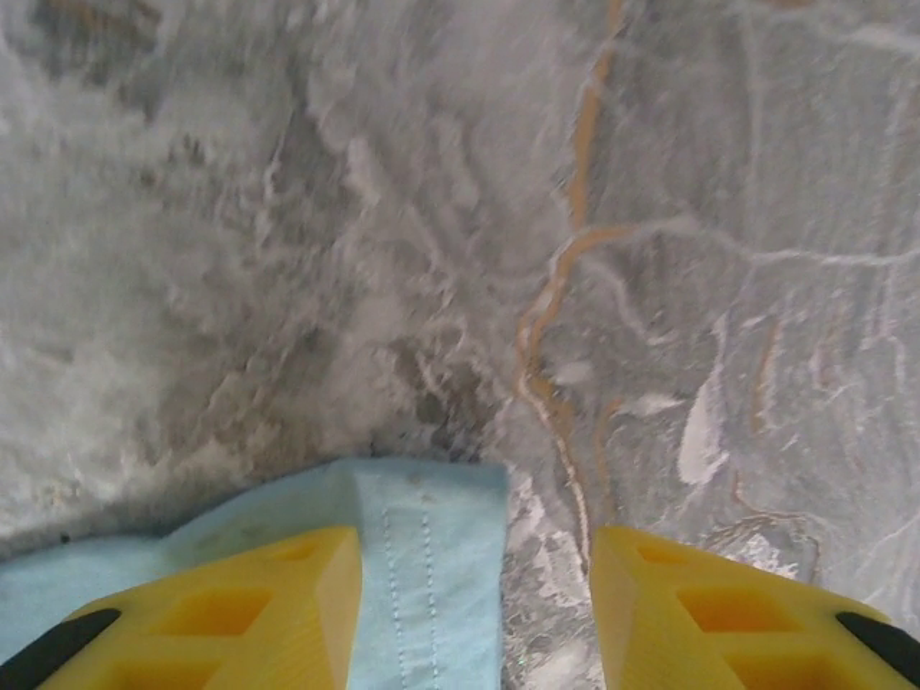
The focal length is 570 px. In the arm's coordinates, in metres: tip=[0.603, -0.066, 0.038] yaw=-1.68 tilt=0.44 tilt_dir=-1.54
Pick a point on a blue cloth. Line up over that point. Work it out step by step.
Blue cloth: pixel (429, 518)
Where the gripper would land: (454, 526)
Error right in the image ≈ -0.004 m
Error up in the image ≈ 0.004 m
Image right, in the arm's axes = (cos(yaw), sin(yaw)) = (cos(-1.68), sin(-1.68)) = (-0.109, -0.994)
Image up, in the arm's axes = (-sin(yaw), cos(yaw)) = (0.994, -0.109)
Move = error right * image right + error up * image up = -0.004 * (-0.109, -0.994) + 0.004 * (0.994, -0.109) = (0.004, 0.004) m
Goal = tip + move = (0.603, -0.066) + (0.004, 0.004) = (0.607, -0.062) m
Length of the move = sqrt(0.004^2 + 0.004^2) = 0.006 m
Lined up to begin with (within 0.02 m)? 0.006 < 0.02, so yes
